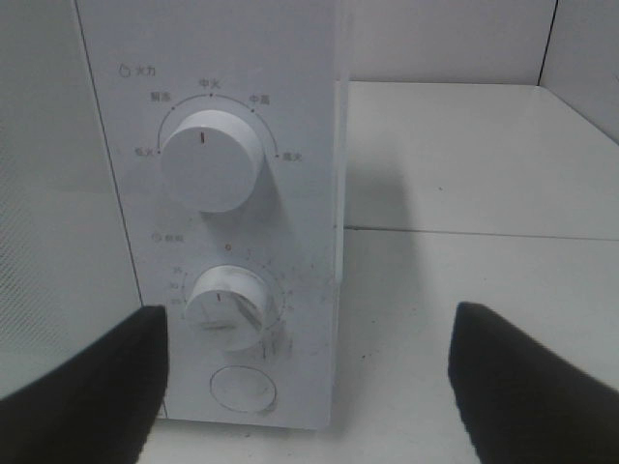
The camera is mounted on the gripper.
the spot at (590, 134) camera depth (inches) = 30
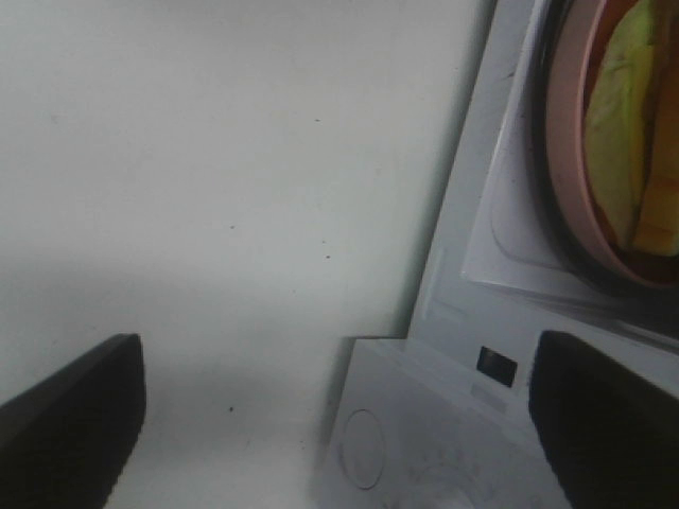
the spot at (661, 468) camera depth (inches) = 3
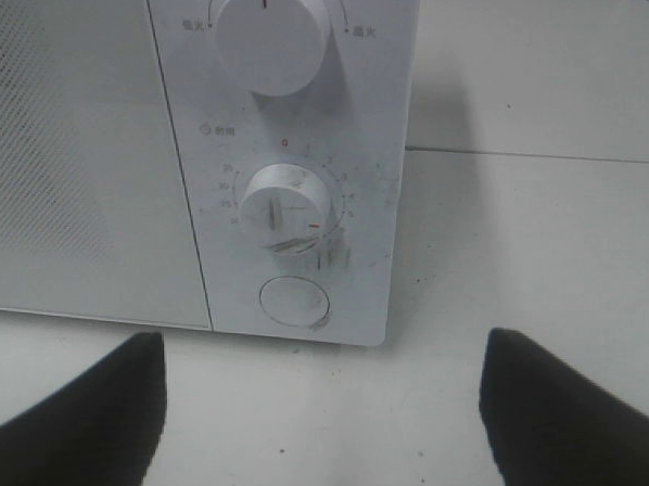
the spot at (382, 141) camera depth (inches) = 8
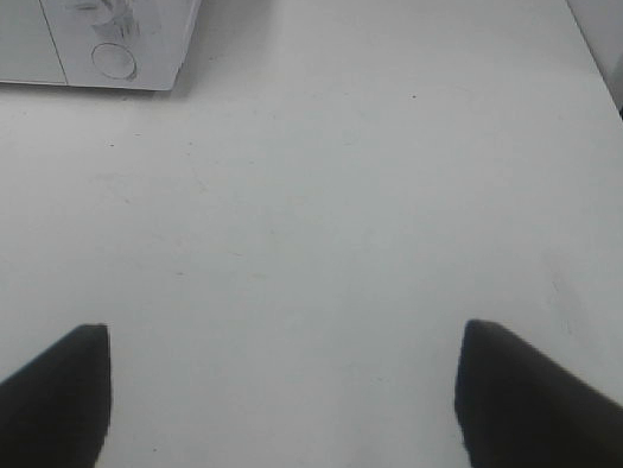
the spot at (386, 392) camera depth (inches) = 15
